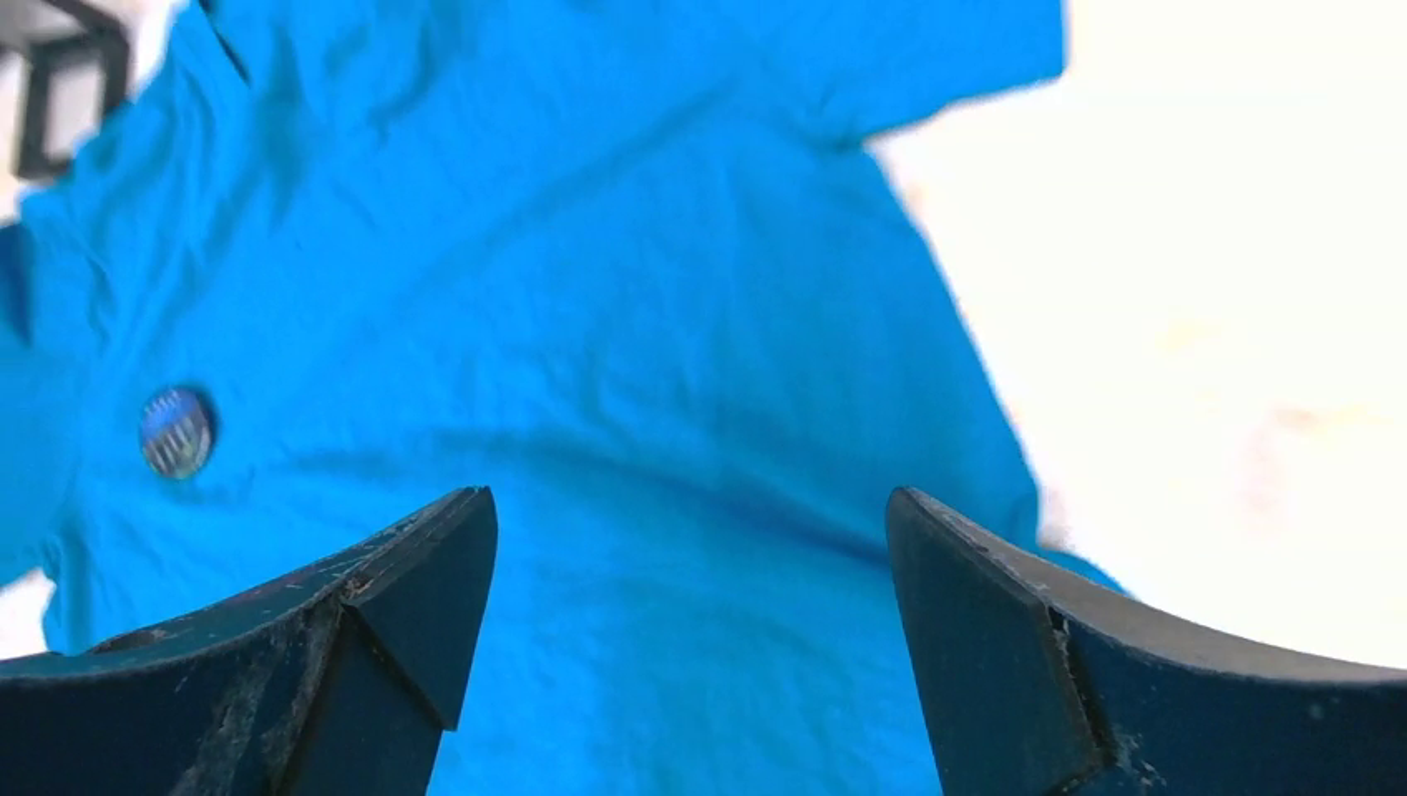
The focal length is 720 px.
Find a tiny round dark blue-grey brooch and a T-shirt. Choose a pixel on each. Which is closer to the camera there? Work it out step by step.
Tiny round dark blue-grey brooch: pixel (178, 430), depth ~ 33.2 cm
T-shirt: pixel (500, 236), depth ~ 28.7 cm
Depths: 28.7 < 33.2
Closer to the camera: T-shirt
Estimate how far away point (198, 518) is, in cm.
32.4
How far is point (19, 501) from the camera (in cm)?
36.4
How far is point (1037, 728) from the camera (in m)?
0.082
